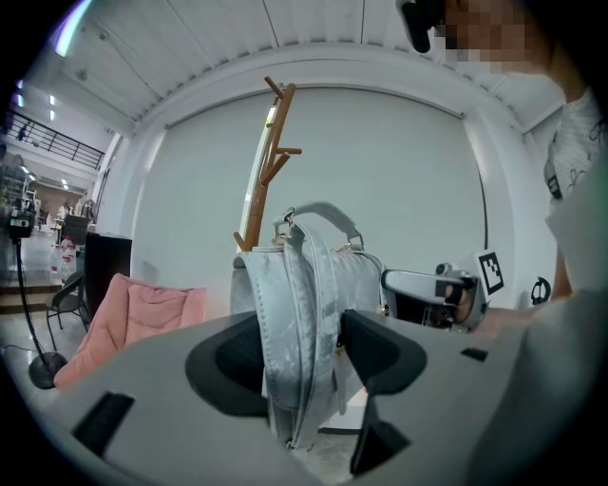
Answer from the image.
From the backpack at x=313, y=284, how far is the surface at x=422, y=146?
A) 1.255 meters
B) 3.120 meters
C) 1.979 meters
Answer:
A)
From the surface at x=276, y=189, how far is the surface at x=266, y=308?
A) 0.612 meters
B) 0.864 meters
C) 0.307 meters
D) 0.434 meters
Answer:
B)
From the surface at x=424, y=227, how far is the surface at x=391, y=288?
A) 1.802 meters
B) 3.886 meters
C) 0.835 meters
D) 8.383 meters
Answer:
C)
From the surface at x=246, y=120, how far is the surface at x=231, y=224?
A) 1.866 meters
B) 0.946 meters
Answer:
B)
